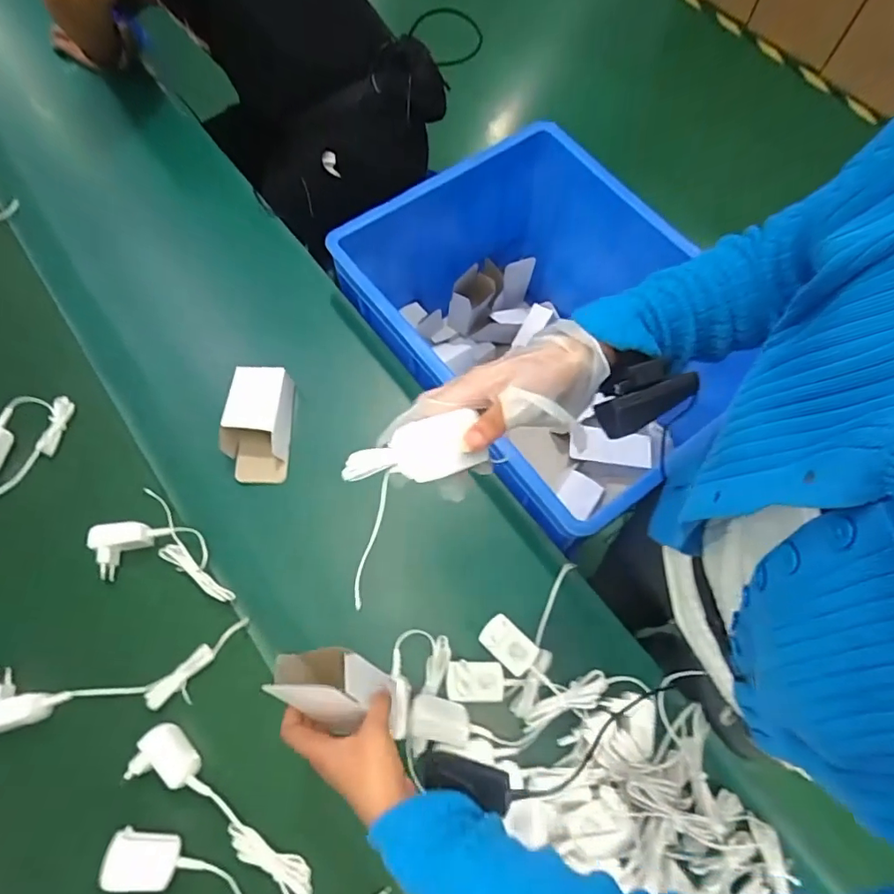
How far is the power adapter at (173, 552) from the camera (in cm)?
62.5
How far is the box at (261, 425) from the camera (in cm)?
68.2
